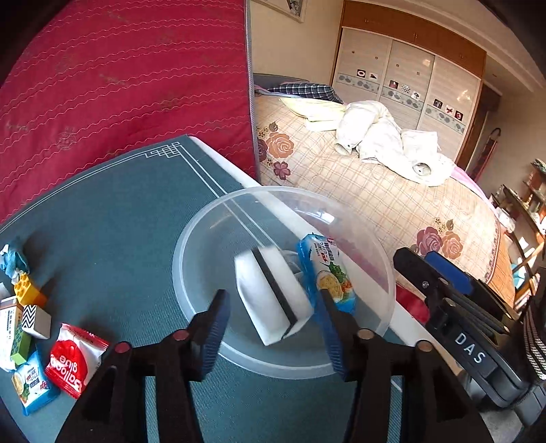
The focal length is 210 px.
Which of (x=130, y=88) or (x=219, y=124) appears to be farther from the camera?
(x=219, y=124)

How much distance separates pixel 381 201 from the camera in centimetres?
77.1

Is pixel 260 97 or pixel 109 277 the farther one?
pixel 260 97

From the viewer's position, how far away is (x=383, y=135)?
77.9cm

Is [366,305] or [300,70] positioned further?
[300,70]

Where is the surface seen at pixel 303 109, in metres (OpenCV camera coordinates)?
(0.139, -0.621, 0.853)

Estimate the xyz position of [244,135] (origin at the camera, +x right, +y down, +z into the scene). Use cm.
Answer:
(-10.5, -37.3, 67.8)

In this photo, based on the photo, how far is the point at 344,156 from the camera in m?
0.83

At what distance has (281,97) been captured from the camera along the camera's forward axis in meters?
0.91

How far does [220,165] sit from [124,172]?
193 millimetres

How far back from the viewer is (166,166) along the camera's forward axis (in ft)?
1.10

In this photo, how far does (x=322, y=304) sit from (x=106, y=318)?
20.5 cm

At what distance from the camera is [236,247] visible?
9.37 inches

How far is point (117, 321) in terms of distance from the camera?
15.2 cm

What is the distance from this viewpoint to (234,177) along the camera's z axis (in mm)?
340

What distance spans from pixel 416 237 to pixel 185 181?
0.84 metres

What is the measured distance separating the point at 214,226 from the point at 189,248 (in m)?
0.05
